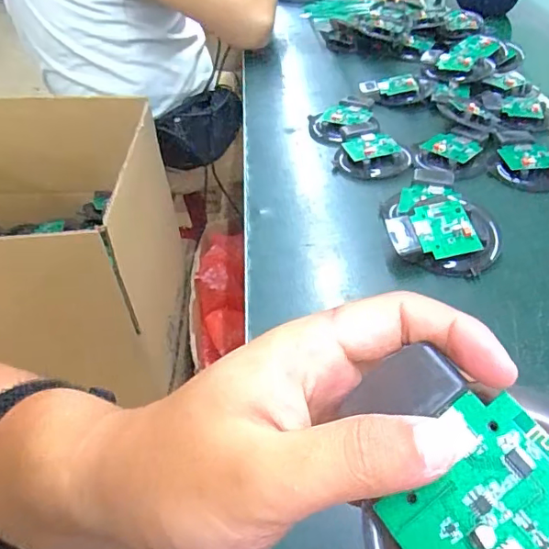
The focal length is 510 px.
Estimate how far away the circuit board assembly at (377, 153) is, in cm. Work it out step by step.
Edges: (333, 160), (411, 156)
Physical span: about 9.3 cm
Span in the image = sqrt((411 - 333)^2 + (160 - 156)^2) = 78 px
Distance = focal length * physical span / span in the image = 510 * 9.3 / 78 = 60.8 cm
